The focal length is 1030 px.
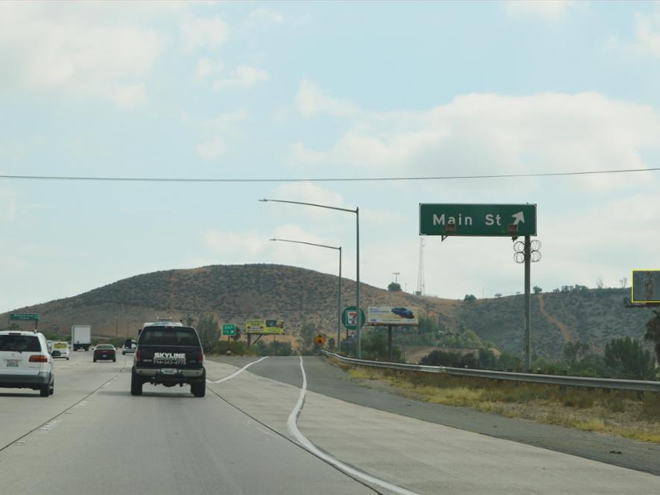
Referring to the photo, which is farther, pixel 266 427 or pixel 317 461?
pixel 266 427

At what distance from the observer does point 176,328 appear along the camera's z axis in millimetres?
30293

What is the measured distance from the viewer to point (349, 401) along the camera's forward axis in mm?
30651

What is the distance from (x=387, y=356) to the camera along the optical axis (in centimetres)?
7875

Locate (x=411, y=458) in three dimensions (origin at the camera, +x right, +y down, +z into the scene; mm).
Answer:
(1172, 3020, 14733)

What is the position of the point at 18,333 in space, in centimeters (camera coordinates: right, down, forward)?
(-853, 236, 2834)

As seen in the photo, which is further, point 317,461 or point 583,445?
point 583,445

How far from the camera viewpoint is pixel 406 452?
51.2ft

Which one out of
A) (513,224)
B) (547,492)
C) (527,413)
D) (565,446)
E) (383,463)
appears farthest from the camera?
(513,224)

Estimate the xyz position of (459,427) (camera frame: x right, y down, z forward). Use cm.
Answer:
(270, 374, 2135)

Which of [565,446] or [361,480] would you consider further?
[565,446]

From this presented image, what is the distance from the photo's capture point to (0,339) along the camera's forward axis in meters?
28.1

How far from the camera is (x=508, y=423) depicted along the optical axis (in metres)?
23.3

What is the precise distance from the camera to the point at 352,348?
77.0 m

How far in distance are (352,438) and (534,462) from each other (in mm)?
4086

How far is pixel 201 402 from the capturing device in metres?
28.0

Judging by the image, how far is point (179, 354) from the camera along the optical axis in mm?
29885

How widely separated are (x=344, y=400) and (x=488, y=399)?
174 inches

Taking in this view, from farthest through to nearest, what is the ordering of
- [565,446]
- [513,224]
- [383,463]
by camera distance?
[513,224] > [565,446] > [383,463]

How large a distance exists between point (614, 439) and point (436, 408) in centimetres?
890

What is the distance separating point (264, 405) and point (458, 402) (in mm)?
6502

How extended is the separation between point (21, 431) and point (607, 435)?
1135cm

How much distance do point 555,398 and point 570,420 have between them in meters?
5.79
